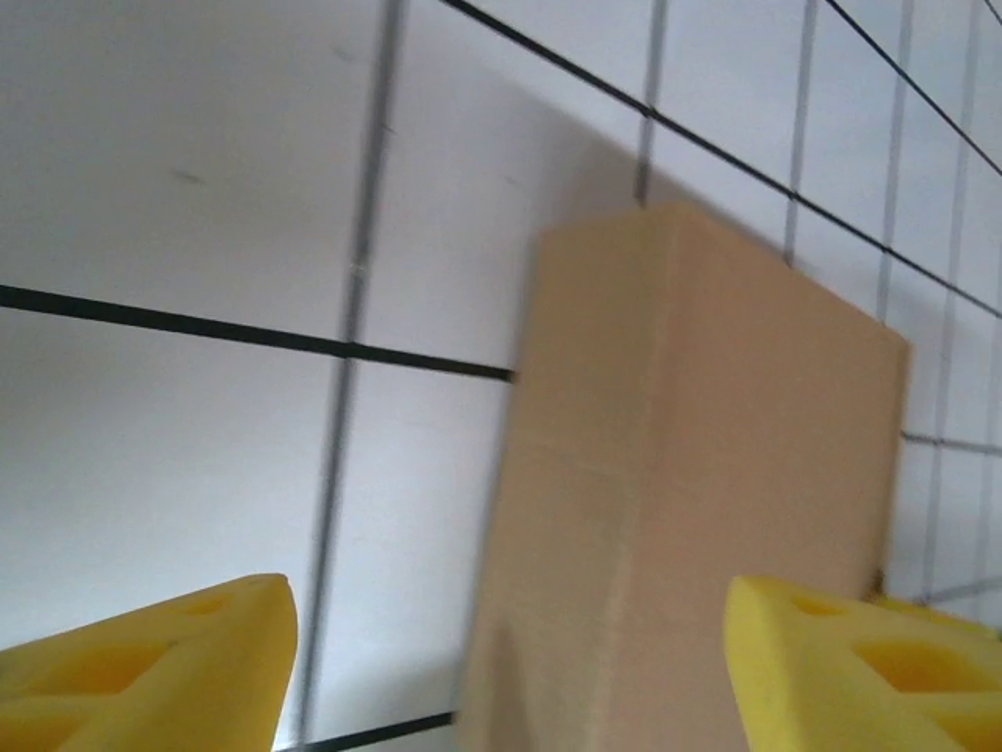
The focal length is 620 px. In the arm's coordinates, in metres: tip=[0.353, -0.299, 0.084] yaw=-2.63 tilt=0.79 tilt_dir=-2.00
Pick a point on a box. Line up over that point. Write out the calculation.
Box: pixel (705, 470)
Going straight down, the gripper lands at: (315, 513)
Error right in the image ~ 0.085 m
Error up in the image ~ 0.008 m
Image right, in the arm's axes = (cos(yaw), sin(yaw)) = (cos(-2.63), sin(-2.63)) = (-0.872, -0.490)
Image up, in the arm's axes = (-sin(yaw), cos(yaw)) = (0.490, -0.872)
Move = error right * image right + error up * image up = 0.085 * (-0.872, -0.490) + 0.008 * (0.490, -0.872) = (-0.070, -0.049) m
Target = tip + move = (0.353, -0.299) + (-0.070, -0.049) = (0.283, -0.348) m
Length of the move = sqrt((-0.070)**2 + (-0.049)**2) = 0.085 m
Lined up to begin with (within 0.02 m)? 0.085 >= 0.02, so no
